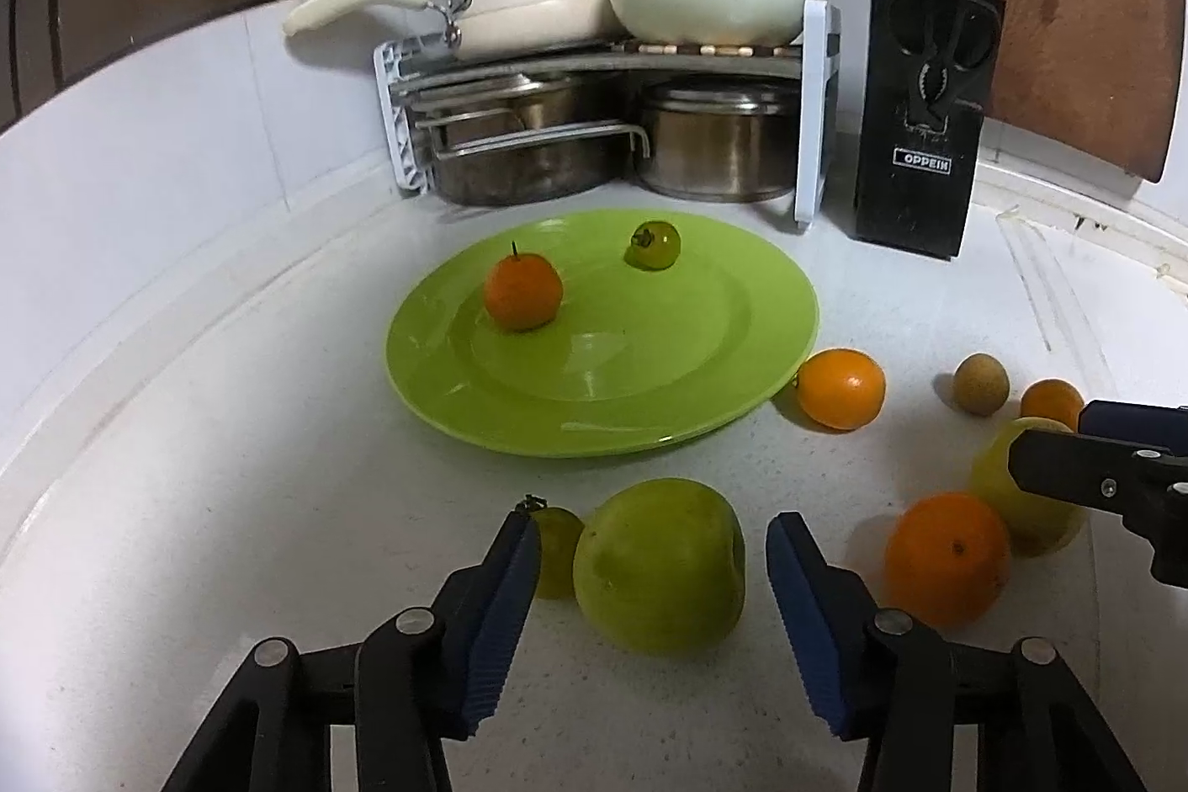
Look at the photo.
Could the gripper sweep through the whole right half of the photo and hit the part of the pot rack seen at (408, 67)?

No.

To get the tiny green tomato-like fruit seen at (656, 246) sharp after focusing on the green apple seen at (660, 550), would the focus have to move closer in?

No.

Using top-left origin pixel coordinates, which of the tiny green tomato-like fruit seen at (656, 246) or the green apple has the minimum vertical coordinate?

The tiny green tomato-like fruit.

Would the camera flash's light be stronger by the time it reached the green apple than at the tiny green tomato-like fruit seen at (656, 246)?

Yes.

